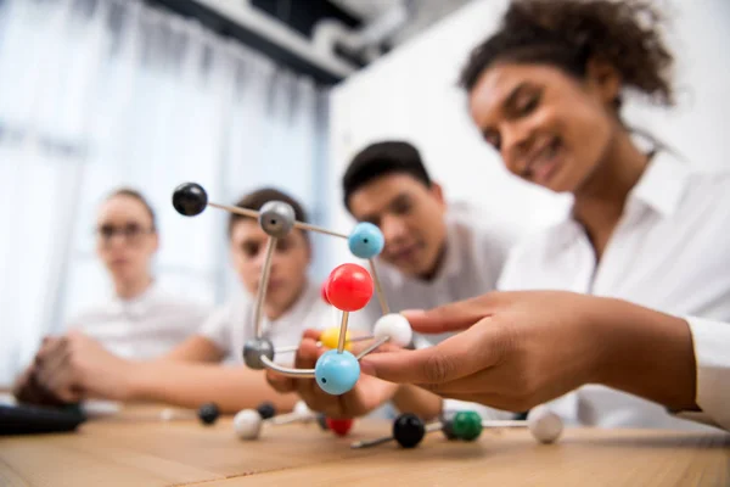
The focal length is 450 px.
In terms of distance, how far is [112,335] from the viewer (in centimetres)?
145

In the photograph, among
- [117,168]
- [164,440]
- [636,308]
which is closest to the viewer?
[636,308]

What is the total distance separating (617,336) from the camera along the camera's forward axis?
37cm

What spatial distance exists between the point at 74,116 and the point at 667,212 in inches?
72.6

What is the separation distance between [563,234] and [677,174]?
21 centimetres

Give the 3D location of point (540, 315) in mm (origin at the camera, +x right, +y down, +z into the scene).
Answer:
(130, 54, 333)

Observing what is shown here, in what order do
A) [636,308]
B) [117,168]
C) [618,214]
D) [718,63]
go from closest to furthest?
[636,308], [618,214], [718,63], [117,168]

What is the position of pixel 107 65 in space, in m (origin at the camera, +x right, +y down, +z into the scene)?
(-1.00, -0.69, 1.74)

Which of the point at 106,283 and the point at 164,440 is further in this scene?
the point at 106,283

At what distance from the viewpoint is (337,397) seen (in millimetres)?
415

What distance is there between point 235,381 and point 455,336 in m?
0.54

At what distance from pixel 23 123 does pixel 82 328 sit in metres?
0.73

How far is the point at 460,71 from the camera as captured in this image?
1.25m

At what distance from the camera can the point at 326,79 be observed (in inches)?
93.2

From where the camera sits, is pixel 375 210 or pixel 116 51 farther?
pixel 116 51

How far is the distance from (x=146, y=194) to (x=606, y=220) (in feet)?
5.07

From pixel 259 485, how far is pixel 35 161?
68.1 inches

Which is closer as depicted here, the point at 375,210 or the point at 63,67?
the point at 375,210

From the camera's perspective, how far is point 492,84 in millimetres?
903

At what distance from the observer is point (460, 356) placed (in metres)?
0.28

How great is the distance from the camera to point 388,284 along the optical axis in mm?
948

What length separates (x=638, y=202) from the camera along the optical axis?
746mm

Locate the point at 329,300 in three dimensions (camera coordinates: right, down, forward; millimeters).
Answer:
(-23, 37, 294)
